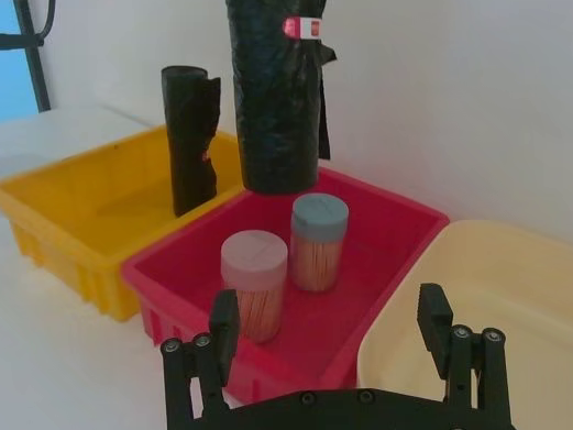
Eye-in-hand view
1. please estimate depth for the garbage bag at x=276, y=83
No need to be exact. Spell it out.
Twenty-four centimetres
2. the depth at the spot at pixel x=333, y=20? No need to be exact. Spell it out.
Forty-six centimetres
3. Please compare the spot at pixel x=274, y=133 and the spot at pixel x=46, y=75 and say which is nearer to the camera.
The spot at pixel x=274, y=133
4. What's the depth to the spot at pixel x=484, y=80? No need to be exact. Spell it out.
Thirty-nine centimetres
5. how far away is the spot at pixel x=50, y=300 from the camera in this shot
No need to be exact. Spell it out.
Thirty-nine centimetres
